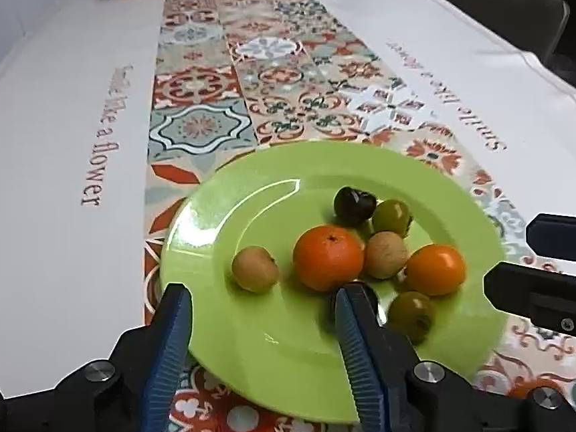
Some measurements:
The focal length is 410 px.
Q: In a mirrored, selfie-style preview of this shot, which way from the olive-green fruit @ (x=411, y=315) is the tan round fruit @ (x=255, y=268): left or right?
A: Right.
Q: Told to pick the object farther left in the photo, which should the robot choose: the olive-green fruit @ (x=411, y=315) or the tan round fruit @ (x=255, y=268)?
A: The tan round fruit.
